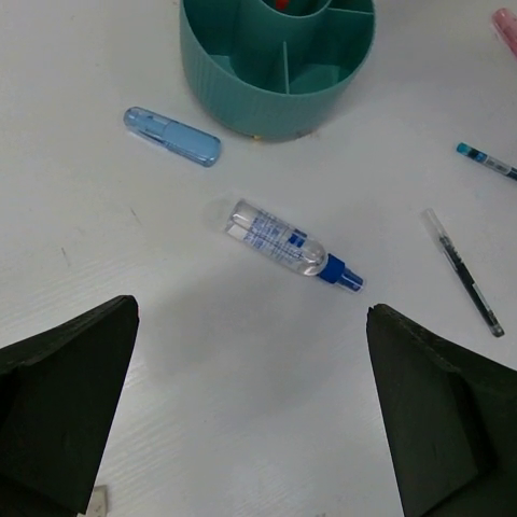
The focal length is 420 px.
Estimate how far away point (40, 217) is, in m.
0.341
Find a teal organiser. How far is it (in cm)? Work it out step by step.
Location: (268, 69)
Edges: (184, 70), (359, 70)
Size in pixels = 359 − 184 = 175 px
True size ≈ 13.8 cm
Distance = focal length × true size / size in pixels = 420 × 13.8 / 175 = 33.1 cm
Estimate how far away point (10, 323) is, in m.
0.325
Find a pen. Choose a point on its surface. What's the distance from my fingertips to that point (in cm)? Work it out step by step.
Where the fingertips would meet: at (249, 309), depth ≈ 14.9 cm
Pen: at (437, 234), depth ≈ 41.3 cm
Forward = object depth − fingertip depth = 41.3 − 14.9 = 26.4 cm
Right of the fingertips ≈ 17.3 cm
Down from the fingertips ≈ -4.4 cm
Total distance = √(forward² + right² + down²) = √(26.4² + 17.3² + (-4.4)²) = 31.9 cm
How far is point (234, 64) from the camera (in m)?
0.360
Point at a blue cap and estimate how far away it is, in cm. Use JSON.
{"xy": [335, 274], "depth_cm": 36.2}
